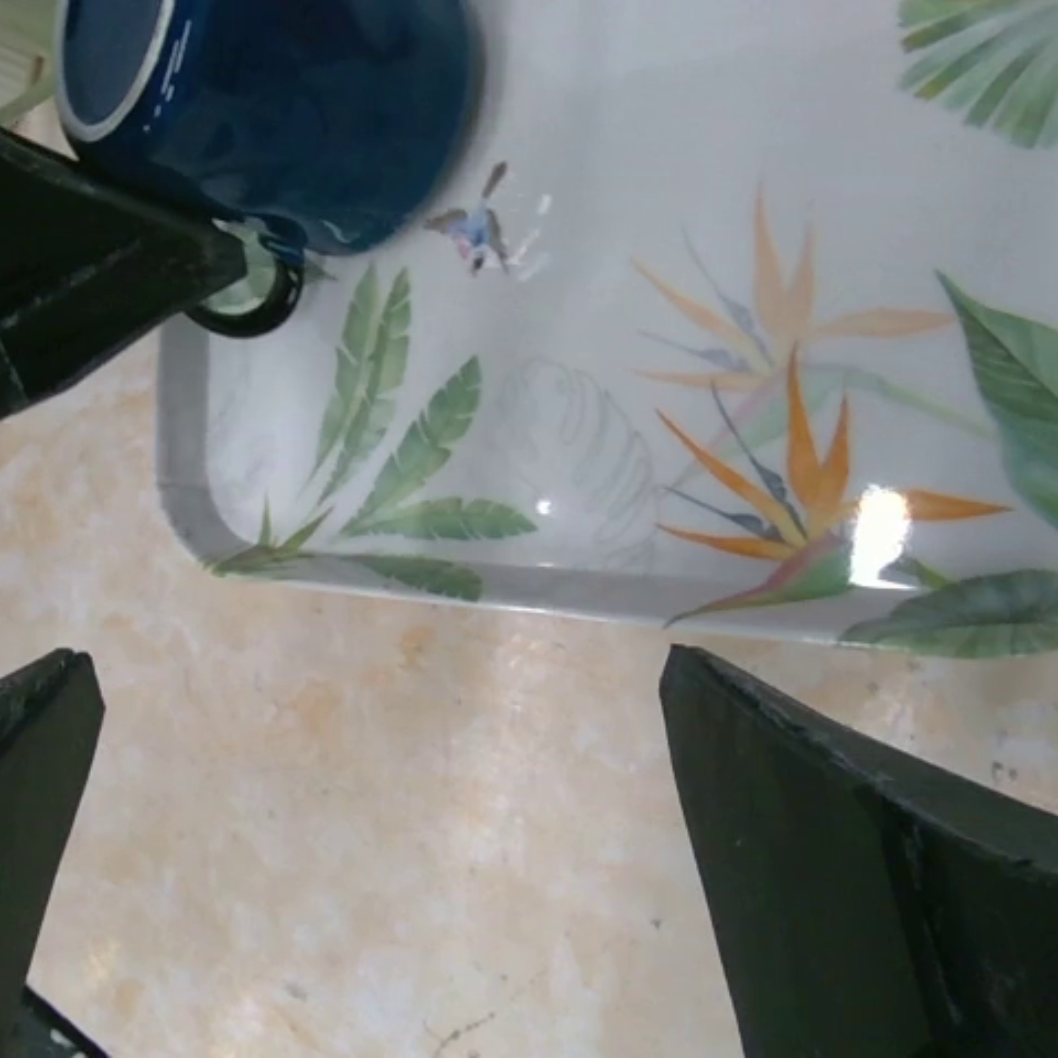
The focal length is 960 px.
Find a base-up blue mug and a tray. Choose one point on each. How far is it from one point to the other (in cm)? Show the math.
Base-up blue mug: at (270, 111), depth ≈ 23.8 cm
Tray: at (796, 364), depth ≈ 22.5 cm
Offset across the image ≈ 14.3 cm
Depth offset = 23.8 - 22.5 = 1.3 cm
Total distance = √(offset across the image² + depth offset²) = √(14.3² + 1.3²) = 14.4 cm
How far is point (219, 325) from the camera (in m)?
0.306
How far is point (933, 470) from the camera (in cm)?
20.7
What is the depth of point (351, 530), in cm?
31.1
